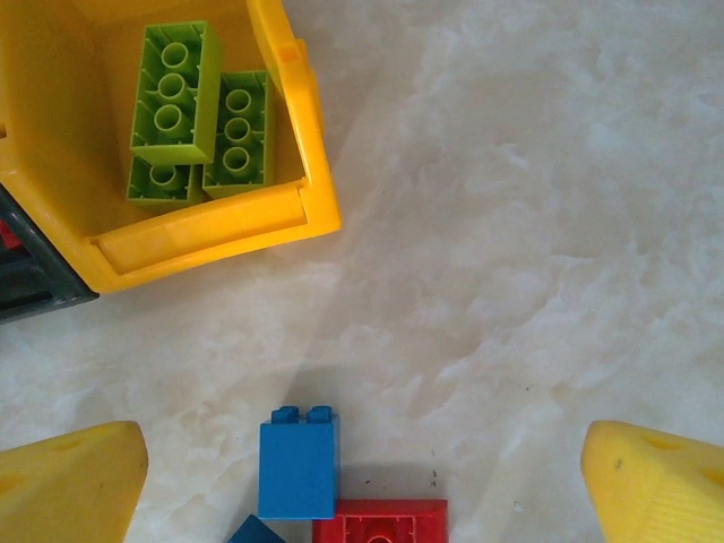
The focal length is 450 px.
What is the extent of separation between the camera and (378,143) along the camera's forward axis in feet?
0.808

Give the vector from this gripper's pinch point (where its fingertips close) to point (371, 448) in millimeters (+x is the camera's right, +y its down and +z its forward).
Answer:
(4, 49, 124)

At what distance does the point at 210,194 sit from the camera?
22.1cm

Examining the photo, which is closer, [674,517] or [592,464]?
[674,517]

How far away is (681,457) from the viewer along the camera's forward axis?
0.073m

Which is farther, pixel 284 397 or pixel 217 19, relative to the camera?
pixel 217 19

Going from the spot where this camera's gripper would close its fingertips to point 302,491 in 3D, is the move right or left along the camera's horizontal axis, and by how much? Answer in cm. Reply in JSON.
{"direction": "left", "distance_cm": 2.6}

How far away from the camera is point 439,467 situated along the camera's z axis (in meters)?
0.215

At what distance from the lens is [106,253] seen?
0.194m

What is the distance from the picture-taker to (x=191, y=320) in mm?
233

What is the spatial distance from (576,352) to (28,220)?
254mm

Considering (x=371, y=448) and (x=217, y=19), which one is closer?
(x=371, y=448)

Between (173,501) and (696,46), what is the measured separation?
371 mm

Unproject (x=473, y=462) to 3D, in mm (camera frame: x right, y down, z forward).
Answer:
(54, 90, 215)

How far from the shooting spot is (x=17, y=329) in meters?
0.236

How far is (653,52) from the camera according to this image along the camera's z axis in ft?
0.817

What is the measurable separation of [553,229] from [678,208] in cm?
6.7

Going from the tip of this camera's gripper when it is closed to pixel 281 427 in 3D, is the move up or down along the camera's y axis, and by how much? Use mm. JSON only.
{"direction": "down", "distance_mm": 29}

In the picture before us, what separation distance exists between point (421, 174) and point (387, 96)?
0.051 meters

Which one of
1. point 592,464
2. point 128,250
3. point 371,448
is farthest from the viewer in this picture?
point 371,448

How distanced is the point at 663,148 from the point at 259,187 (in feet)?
0.709

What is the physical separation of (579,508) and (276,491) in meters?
0.142

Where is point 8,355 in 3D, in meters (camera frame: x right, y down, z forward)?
(-0.187, 0.042, 0.233)

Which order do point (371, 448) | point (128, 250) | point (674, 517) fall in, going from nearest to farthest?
point (674, 517) → point (128, 250) → point (371, 448)

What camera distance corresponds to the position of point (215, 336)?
0.231 meters

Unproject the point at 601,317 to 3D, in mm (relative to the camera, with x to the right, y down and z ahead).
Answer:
(121, 21, 224)

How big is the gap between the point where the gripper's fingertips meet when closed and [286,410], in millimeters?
117
